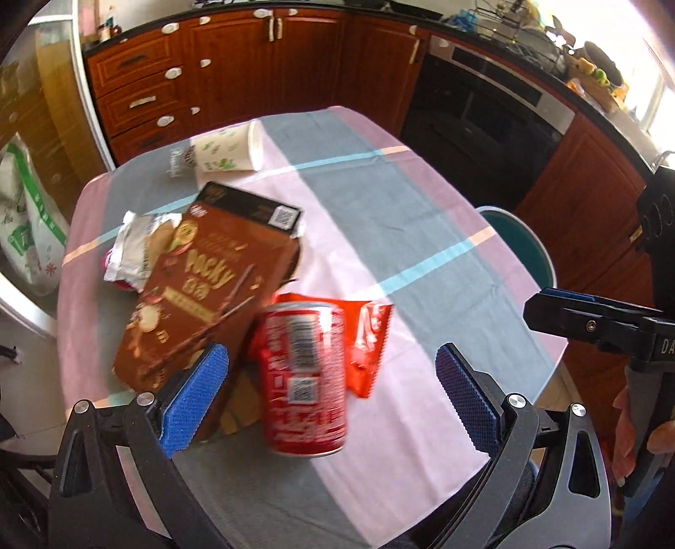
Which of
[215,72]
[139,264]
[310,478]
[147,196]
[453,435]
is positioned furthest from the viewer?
[215,72]

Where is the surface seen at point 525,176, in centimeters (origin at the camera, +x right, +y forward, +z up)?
(61.9, 60.0, 30.7)

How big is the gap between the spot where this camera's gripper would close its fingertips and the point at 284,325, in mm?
30

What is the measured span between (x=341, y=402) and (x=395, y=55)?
1214 mm

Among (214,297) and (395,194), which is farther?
(395,194)

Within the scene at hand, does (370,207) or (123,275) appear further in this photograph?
(370,207)

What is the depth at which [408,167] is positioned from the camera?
37.4cm

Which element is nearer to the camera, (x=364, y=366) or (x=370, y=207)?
(x=364, y=366)

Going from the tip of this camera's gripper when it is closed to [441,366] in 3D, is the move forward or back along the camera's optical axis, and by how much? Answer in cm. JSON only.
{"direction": "back", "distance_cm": 2.9}

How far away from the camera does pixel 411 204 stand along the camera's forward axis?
0.32 m

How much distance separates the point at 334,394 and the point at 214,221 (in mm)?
156

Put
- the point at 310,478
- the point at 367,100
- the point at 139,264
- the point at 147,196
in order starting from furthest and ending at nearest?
the point at 367,100
the point at 147,196
the point at 139,264
the point at 310,478

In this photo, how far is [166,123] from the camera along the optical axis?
0.85 meters

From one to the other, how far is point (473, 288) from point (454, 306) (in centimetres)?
4.1

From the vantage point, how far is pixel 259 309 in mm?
170

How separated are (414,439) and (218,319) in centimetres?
18.0

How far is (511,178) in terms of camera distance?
2.147 feet

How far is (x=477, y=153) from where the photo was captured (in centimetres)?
73.1

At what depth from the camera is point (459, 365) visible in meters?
0.09

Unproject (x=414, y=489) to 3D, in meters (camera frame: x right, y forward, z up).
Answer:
(0.069, 0.148, -0.175)

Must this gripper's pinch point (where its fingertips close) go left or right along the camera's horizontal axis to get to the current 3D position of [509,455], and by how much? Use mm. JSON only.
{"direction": "right", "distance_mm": 45}

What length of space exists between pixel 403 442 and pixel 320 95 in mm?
1490

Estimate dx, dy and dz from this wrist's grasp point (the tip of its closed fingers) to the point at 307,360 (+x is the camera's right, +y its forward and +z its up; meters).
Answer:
(-0.012, 0.011, -0.014)

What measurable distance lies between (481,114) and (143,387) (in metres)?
1.02

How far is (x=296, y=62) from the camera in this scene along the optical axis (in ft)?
3.08

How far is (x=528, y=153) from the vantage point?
1.819 ft

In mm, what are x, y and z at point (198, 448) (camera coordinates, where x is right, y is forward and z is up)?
(-102, 149, -136)
